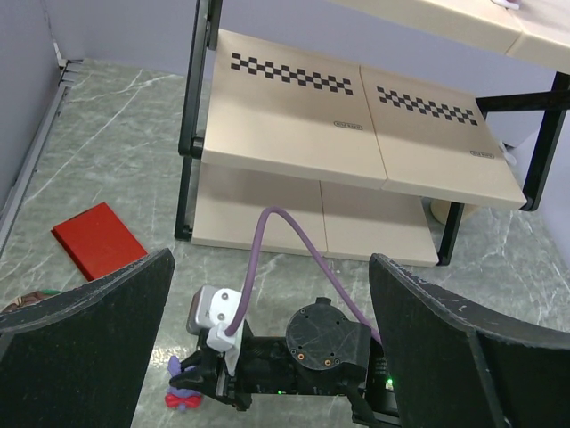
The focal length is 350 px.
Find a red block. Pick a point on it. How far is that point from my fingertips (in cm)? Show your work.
Where the fingertips would meet: at (269, 257), depth ~ 14.9 cm
Red block: at (95, 238), depth ~ 50.6 cm
Ahead = object depth - fingertip depth = 50.6 - 14.9 = 35.7 cm
Right of the fingertips ~ -26.9 cm
Down from the fingertips ~ 1.5 cm
Distance = sqrt(ahead**2 + right**2 + down**2) = sqrt(35.7**2 + (-26.9)**2 + 1.5**2) = 44.7 cm
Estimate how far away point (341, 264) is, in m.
0.631
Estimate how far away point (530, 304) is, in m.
0.707
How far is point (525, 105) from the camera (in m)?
0.540
